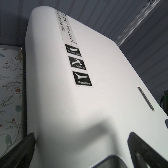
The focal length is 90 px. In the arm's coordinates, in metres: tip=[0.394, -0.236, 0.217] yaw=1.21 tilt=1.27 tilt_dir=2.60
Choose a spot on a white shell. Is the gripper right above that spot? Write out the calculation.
White shell: at (92, 101)
Spot straight below the gripper: (80, 138)
Error right in the picture: about 0.009 m
Error up in the picture: about 0.038 m
Picture right, in the arm's axes = (cos(yaw), sin(yaw)) = (cos(1.21), sin(1.21)) = (0.353, 0.936)
Picture up, in the arm's axes = (-sin(yaw), cos(yaw)) = (-0.936, 0.353)
Move = error right * picture right + error up * picture up = 0.009 * (0.353, 0.936) + 0.038 * (-0.936, 0.353) = (-0.032, 0.022) m
Target = tip + move = (0.394, -0.236) + (-0.032, 0.022) = (0.362, -0.214) m
Length of the move = sqrt((-0.032)^2 + 0.022^2) = 0.039 m
Lined up (within 0.02 m)? 0.039 >= 0.02, so no
